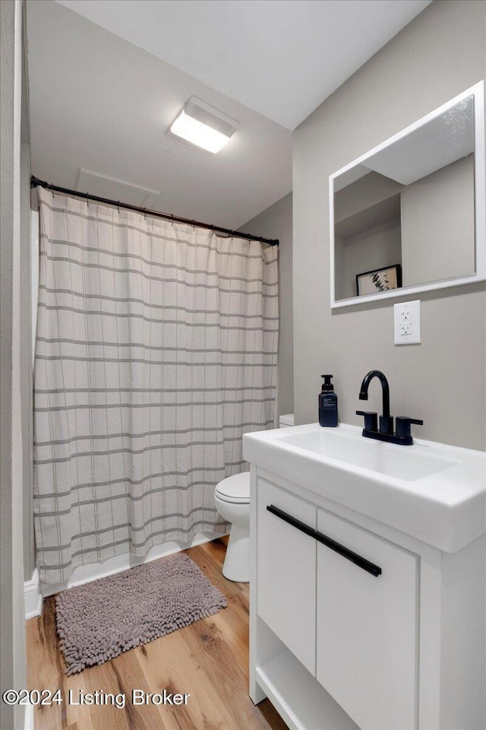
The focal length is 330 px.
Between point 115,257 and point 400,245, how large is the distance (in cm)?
152

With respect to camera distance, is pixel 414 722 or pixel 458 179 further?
pixel 458 179

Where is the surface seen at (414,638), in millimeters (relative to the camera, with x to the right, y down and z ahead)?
(350, 558, 669)

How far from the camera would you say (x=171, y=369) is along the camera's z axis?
2.08m

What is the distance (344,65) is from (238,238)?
47.9 inches

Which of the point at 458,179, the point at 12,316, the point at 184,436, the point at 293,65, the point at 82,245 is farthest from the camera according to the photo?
the point at 184,436

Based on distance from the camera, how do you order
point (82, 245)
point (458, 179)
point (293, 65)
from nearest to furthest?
point (458, 179) → point (293, 65) → point (82, 245)

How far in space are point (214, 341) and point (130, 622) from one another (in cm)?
155

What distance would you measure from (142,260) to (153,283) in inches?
5.8

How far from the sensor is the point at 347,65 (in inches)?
49.2

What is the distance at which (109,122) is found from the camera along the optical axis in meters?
1.68

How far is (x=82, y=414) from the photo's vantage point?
5.94 ft

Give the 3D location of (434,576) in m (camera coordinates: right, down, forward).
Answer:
(0.37, 0.41, 0.63)

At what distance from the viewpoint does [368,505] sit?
2.39 ft

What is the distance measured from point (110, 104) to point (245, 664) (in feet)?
8.38

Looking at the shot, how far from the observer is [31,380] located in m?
1.65

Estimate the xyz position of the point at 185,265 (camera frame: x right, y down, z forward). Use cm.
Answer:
(-38, -65, 215)

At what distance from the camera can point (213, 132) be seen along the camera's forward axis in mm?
1750

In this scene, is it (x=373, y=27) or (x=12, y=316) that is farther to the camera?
(x=373, y=27)

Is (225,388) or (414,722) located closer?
(414,722)

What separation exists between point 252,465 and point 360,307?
28.3 inches

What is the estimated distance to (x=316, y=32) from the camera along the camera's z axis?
1140 mm

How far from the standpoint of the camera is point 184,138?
1759 millimetres
